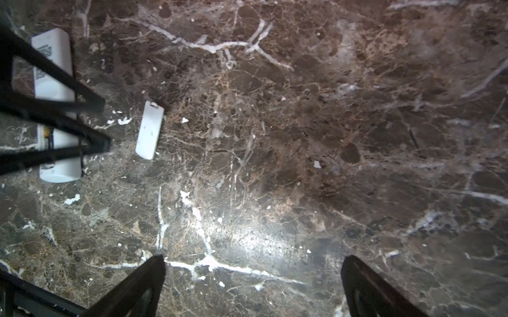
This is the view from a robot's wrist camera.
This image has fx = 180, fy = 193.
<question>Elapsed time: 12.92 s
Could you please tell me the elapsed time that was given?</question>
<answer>The elapsed time given is 12.92 seconds.</answer>
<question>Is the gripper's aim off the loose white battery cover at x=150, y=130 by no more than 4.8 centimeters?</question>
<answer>nope</answer>
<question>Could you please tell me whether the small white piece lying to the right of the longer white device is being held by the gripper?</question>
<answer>No, the small white piece is lying by itself and is not held by the gripper.</answer>
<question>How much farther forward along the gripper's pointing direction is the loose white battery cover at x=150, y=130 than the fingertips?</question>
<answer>around 13.9 centimeters</answer>
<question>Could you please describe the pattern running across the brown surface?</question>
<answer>The brown surface has irregular white veins running across it, like marble.</answer>
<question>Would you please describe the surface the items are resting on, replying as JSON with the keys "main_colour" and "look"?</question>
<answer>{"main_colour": "brown", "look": "marble-like"}</answer>
